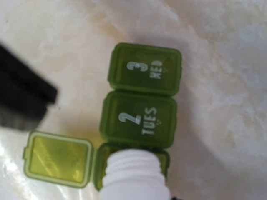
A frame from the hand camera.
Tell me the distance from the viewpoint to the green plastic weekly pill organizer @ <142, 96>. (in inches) 4.6in
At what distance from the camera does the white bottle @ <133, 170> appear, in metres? 0.087m
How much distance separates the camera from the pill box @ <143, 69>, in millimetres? 119mm
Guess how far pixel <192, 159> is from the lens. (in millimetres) 134mm
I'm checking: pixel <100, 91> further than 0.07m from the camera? Yes
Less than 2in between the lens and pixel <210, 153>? No
